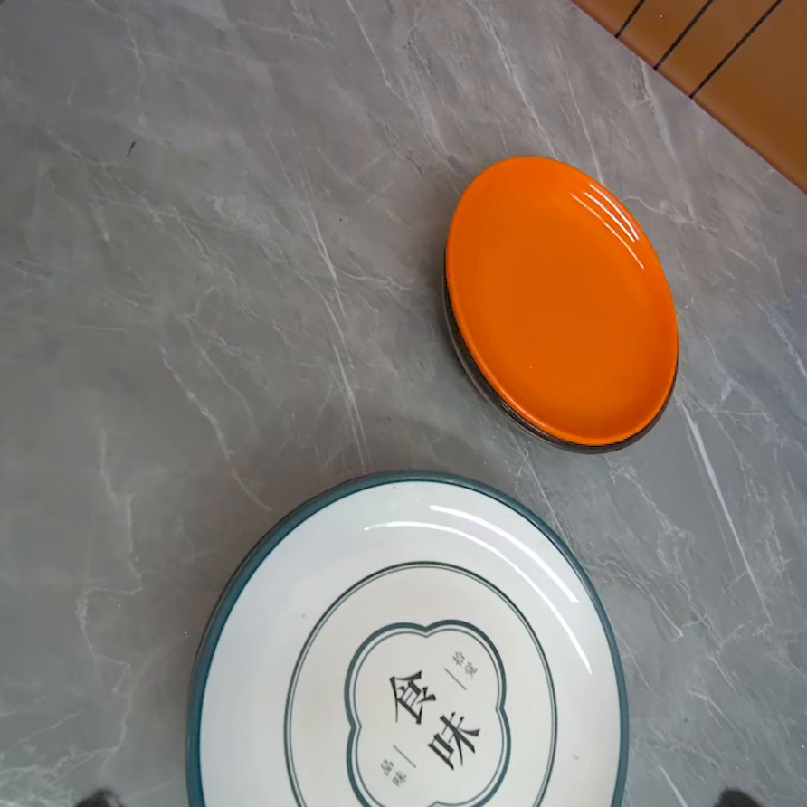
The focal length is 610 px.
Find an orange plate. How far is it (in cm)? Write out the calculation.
Position in the image: (561, 299)
Edge pixels: (475, 180), (648, 426)
Size in pixels = √((648 - 475)² + (426 - 180)²) = 301 px
Real size ≈ 15.3 cm
Depth = focal length · real size / size in pixels = 610 · 15.3 / 301 = 31.0 cm
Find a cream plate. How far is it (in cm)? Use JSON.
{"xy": [404, 751], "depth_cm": 23.9}
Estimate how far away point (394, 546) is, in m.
0.253
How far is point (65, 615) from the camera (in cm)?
23.5
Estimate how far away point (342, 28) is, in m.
0.349
